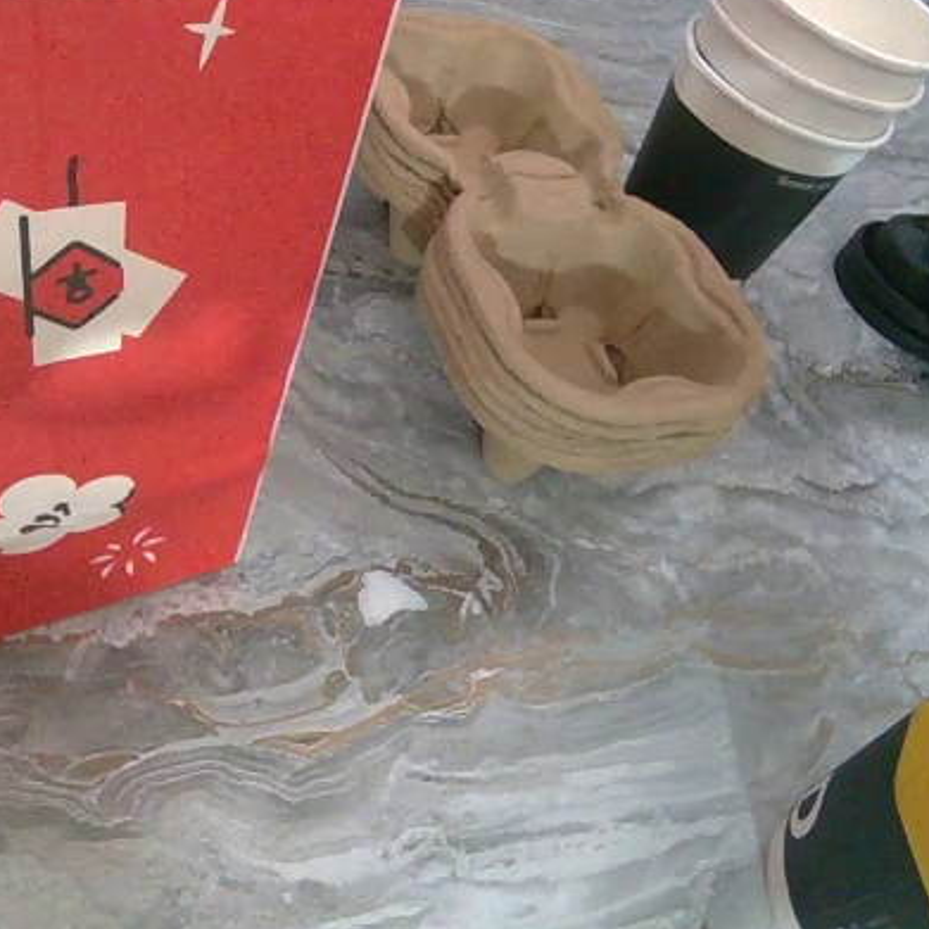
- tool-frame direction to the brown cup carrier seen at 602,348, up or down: Down.
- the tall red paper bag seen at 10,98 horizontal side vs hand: Left.
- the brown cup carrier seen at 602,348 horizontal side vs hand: Right.
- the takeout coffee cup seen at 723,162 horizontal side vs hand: Right.
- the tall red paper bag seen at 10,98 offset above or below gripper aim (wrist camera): 0.054 m up.
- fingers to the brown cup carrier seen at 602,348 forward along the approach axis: 0.253 m.
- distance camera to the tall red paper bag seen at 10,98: 0.133 m.
